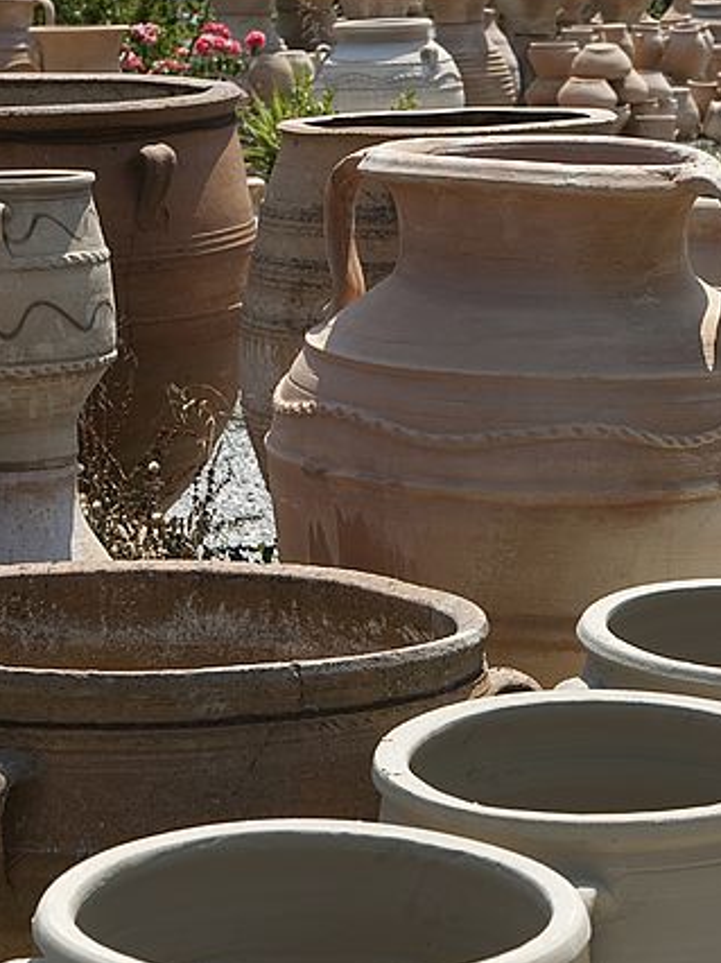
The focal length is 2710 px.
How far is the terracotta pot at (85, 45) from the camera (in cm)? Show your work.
Opposite edges: (30, 48), (124, 48)
Physical span ≈ 26.8 cm
Span in pixels = 124 - 30 = 94 px
Depth = focal length * physical span / span in pixels = 2710 * 26.8 / 94 = 772.6 cm
